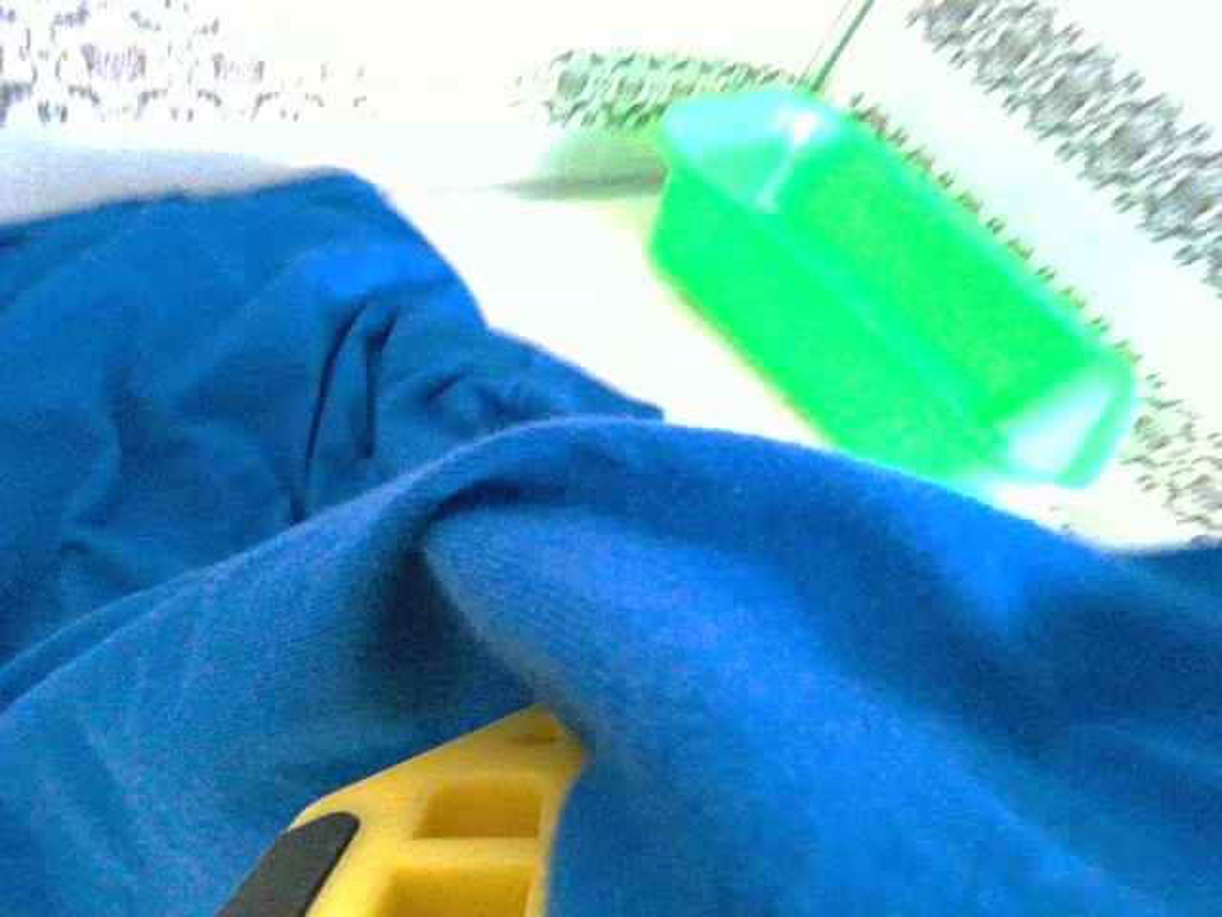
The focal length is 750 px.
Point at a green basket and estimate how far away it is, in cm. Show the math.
Position in the image: (881, 354)
Edge pixels: (672, 107), (1069, 486)
Size in the image = sqrt((1069 - 672)^2 + (486 - 107)^2) = 549 px
True size: about 35.7 cm
Depth = focal length * true size / size in the image = 750 * 35.7 / 549 = 48.8 cm
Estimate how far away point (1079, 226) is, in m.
0.59
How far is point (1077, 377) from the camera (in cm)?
57.9
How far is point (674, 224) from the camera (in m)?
0.53
